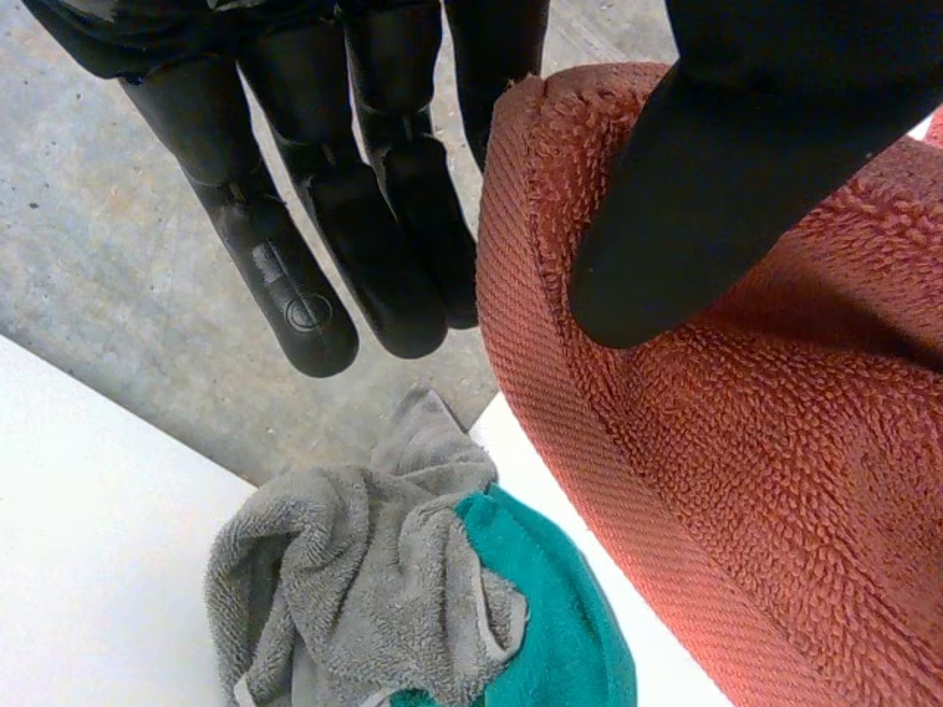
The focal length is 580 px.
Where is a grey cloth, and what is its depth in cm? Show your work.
Pixel: (351, 595)
Edges: (208, 602), (468, 541)
Size in the image = √((468 − 208)² + (602 − 541)²) = 267 px
True size ≈ 16.3 cm
Depth = focal length × true size / size in the image = 580 × 16.3 / 267 = 35.4 cm
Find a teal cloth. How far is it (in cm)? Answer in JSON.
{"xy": [575, 659], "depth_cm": 24.8}
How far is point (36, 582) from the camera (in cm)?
36.4
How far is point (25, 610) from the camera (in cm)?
34.5
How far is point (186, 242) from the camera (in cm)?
55.7
